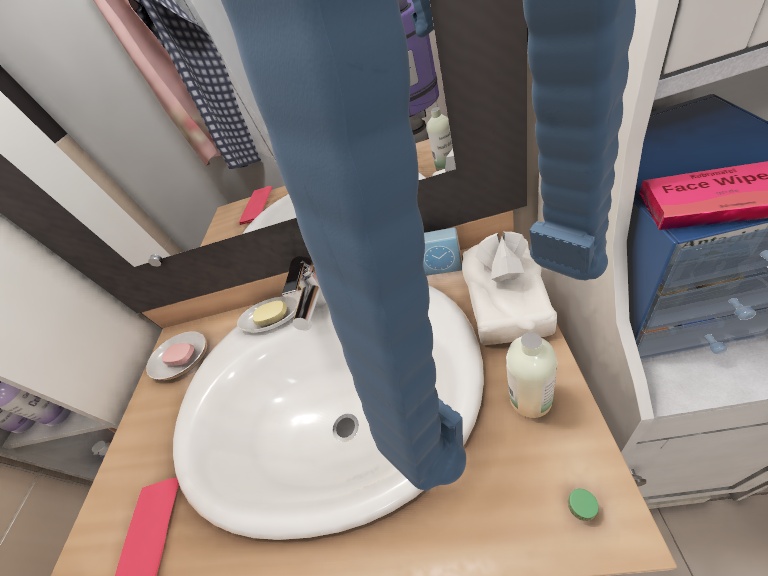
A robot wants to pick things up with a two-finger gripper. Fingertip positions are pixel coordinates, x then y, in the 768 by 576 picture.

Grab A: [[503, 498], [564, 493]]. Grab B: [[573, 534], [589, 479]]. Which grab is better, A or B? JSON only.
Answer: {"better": "B", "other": "finger_hits_object"}

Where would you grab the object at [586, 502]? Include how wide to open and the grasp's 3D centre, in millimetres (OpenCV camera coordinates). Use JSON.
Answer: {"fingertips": [[560, 489], [605, 524]], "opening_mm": 49, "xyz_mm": [221, 244, 390]}

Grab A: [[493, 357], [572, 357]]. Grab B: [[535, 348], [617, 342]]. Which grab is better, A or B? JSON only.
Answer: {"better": "A", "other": "finger_hits_object"}

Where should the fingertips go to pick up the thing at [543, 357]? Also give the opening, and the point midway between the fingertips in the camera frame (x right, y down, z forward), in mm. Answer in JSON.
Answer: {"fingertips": [[494, 362], [572, 355]], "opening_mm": 82, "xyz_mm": [166, 80, 391]}

